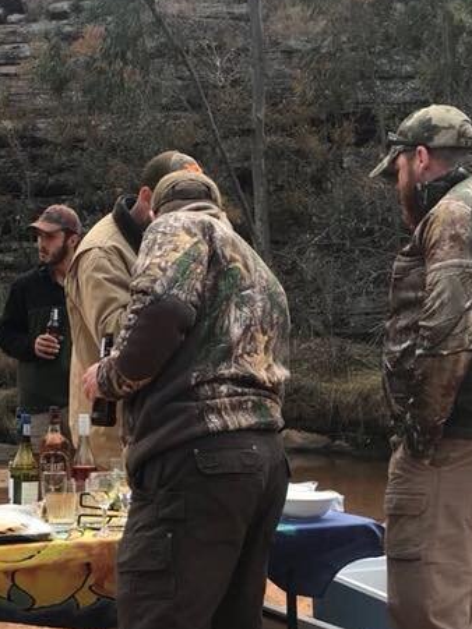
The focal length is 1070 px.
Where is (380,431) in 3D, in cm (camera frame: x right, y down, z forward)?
(182, 149, 1361)

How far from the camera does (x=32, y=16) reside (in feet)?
75.4

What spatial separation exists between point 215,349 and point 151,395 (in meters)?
0.20

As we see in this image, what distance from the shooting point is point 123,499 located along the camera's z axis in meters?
3.34

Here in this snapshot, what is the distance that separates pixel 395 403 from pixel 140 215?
1.45m

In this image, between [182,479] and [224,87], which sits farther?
[224,87]

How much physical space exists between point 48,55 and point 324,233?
5.39 meters

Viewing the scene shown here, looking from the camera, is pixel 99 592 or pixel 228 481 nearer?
pixel 228 481

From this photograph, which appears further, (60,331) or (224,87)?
(224,87)

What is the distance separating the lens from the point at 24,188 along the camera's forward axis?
19.5 metres

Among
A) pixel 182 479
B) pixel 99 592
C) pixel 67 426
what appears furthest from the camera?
pixel 67 426

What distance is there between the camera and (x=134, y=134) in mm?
17494

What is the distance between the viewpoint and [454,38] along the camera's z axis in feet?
53.8

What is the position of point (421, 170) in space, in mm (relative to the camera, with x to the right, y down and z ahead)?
(525, -406, 3185)

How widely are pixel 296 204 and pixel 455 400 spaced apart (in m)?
15.8

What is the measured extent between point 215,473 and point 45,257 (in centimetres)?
270

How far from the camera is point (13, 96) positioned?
66.6ft

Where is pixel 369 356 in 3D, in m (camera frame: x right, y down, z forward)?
(1.87, 0.61, 15.31)

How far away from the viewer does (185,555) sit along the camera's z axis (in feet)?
8.56

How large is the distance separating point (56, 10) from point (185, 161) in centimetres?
1997

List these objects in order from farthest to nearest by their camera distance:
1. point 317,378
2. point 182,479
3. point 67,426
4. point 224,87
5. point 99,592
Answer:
point 224,87, point 317,378, point 67,426, point 99,592, point 182,479

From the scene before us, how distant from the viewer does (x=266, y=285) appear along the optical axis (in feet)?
9.50

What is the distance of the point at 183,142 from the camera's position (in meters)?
17.7
